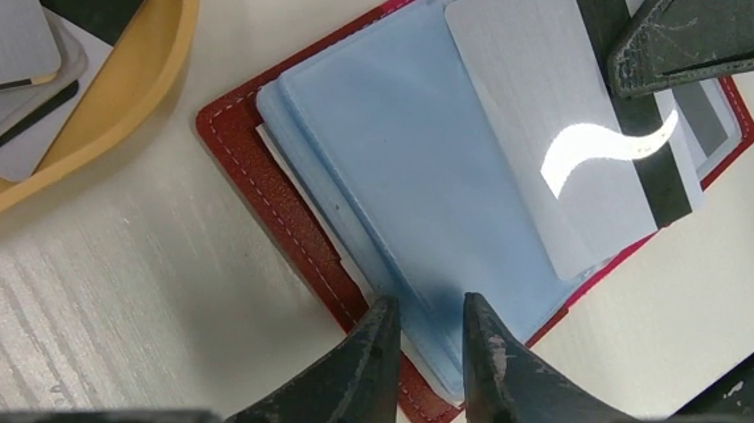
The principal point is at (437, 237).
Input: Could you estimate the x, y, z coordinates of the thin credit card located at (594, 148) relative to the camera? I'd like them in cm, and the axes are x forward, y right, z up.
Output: (16.6, 4.6, 2.6)
